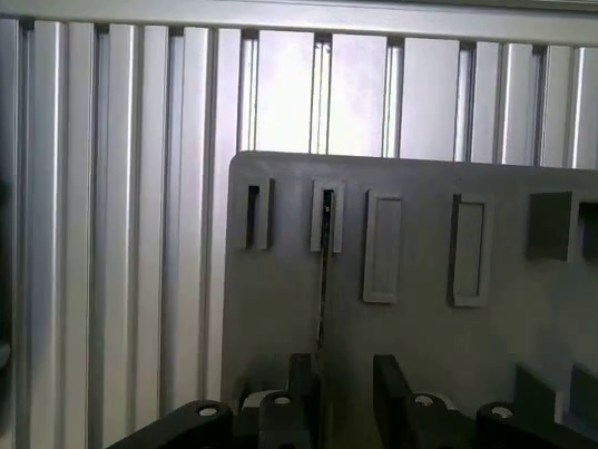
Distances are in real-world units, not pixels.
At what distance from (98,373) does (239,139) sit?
5.97 inches

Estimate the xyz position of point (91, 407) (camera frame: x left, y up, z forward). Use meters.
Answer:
(0.116, -0.102, 0.243)

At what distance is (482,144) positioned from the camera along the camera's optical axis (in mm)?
239

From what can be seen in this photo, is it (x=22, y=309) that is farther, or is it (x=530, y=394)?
(x=22, y=309)

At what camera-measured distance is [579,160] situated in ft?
0.784

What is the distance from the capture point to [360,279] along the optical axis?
23.3 cm

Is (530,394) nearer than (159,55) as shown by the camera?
Yes

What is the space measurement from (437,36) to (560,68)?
0.234 feet

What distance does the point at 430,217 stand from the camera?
232mm

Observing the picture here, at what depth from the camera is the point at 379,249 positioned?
0.225 m

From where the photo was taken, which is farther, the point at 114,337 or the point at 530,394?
the point at 114,337

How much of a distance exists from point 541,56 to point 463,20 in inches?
1.97

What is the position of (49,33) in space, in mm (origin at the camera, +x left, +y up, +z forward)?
(134, 103, 239)

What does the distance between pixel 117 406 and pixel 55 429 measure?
1.48 inches

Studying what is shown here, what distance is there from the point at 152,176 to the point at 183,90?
5.0cm

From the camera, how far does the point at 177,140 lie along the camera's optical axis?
0.795 ft

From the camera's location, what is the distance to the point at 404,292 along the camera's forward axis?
23.3 cm

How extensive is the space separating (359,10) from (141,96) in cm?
12.7

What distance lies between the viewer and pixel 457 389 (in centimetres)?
23.5

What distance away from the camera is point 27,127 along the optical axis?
0.242 metres

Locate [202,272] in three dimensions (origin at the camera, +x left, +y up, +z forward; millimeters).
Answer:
(53, -26, 241)
